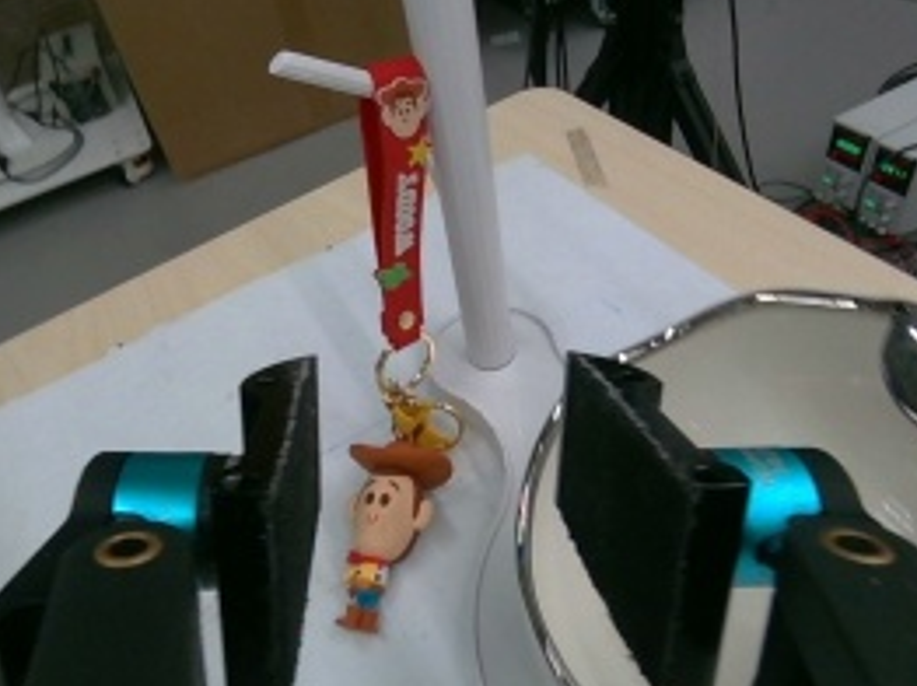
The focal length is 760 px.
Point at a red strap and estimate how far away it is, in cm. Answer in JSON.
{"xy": [393, 113], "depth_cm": 23.8}
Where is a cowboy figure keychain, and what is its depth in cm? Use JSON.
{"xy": [407, 467], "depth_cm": 28.3}
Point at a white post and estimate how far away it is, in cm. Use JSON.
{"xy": [470, 243], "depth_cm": 28.3}
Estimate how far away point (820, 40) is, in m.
1.669
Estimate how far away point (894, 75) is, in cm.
152.1
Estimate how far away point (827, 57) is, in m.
1.623
